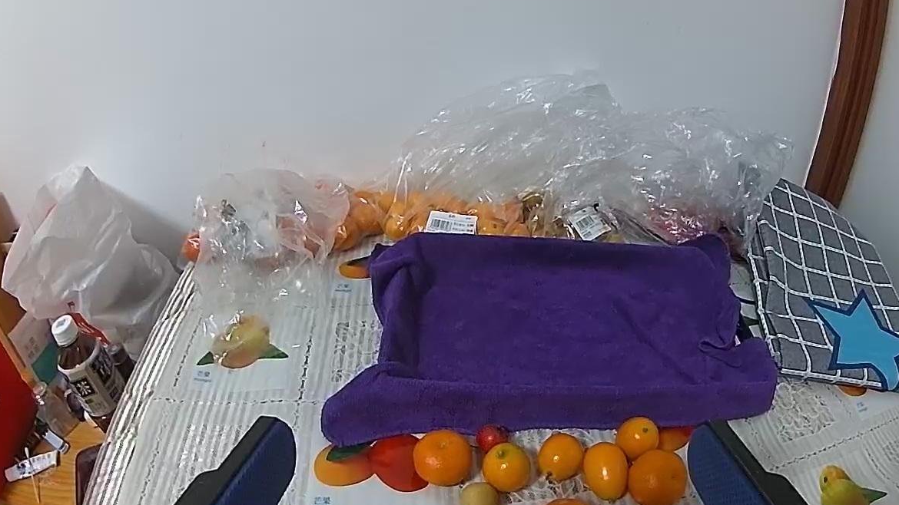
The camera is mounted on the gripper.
Q1. Does the large orange at <442, 452> stretch wider than 7 cm? Answer in JSON.
A1. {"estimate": false}

Q2. If you stretched a string from the purple towel at <519, 335> straight to the large orange at <442, 452>, how long would it be in cm? Answer in JSON.
A2. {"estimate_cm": 15.5}

Q3. Of the two, the purple towel and the small red fruit at <489, 434>, which is closest to the camera? Answer in JSON.
A3. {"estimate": "small red fruit"}

